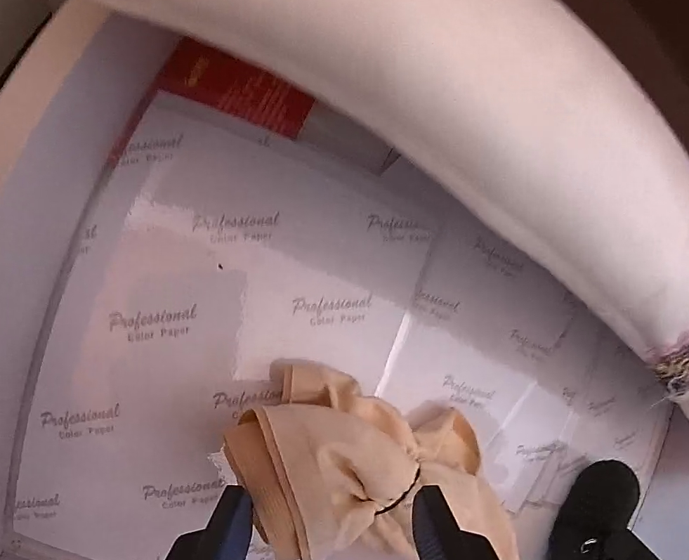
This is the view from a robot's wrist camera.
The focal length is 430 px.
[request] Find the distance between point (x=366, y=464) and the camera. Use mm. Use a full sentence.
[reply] Point (x=366, y=464) is at a depth of 137 mm.
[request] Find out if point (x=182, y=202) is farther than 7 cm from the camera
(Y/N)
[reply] Y
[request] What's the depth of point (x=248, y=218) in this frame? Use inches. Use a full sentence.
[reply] The estimated depth of point (x=248, y=218) from the camera is 6.9 in.
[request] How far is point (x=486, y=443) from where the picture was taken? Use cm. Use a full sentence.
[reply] Point (x=486, y=443) is at a depth of 21.4 cm.
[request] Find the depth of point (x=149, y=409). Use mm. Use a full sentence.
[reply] From the lens, point (x=149, y=409) is about 155 mm away.
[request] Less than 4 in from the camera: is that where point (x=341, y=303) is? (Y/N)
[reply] N
